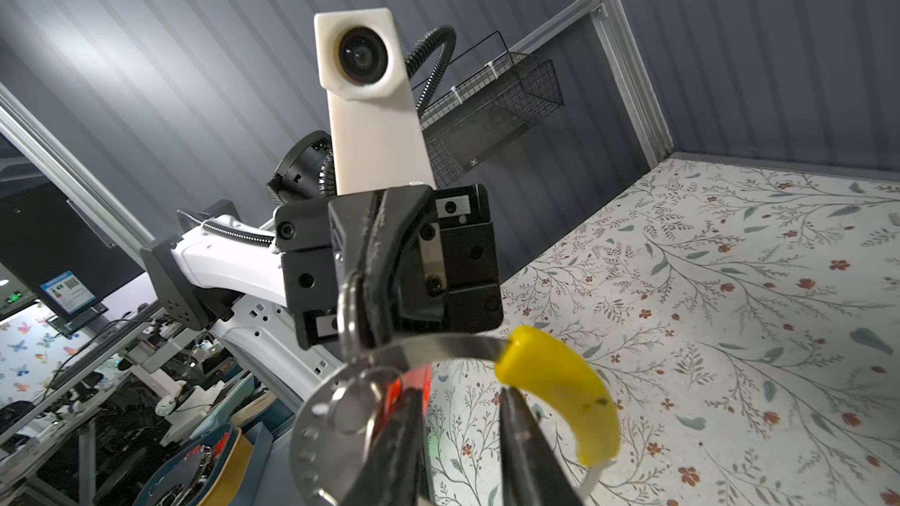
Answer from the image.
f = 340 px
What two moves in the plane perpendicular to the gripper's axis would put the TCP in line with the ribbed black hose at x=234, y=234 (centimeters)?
22.8 centimeters left, 8.5 centimeters down
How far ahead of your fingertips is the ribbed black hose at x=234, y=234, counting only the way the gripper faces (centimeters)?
23.9 centimeters
